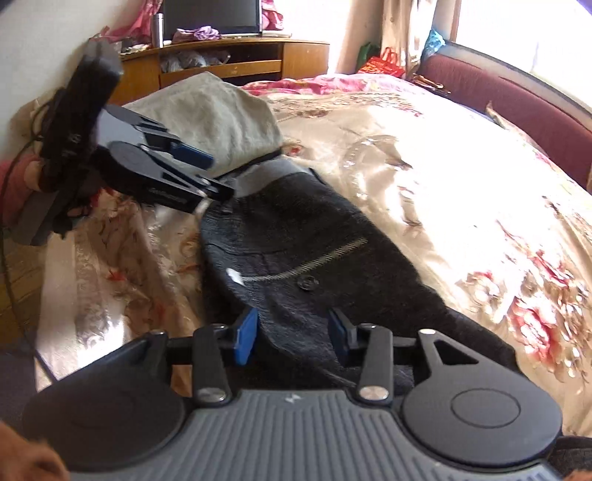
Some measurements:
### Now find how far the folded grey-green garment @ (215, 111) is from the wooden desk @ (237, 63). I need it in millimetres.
983 millimeters.

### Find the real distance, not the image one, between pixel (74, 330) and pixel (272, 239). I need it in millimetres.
204 millimeters.

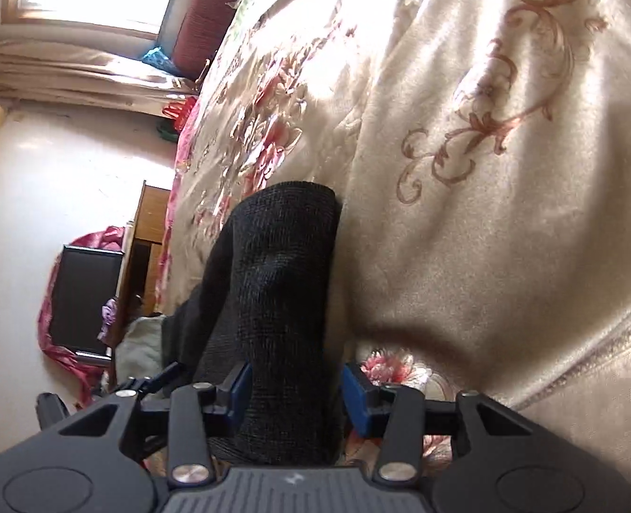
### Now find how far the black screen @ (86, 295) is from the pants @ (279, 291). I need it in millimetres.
1928 millimeters.

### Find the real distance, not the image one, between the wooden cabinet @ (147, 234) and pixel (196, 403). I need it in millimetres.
1759 millimeters.

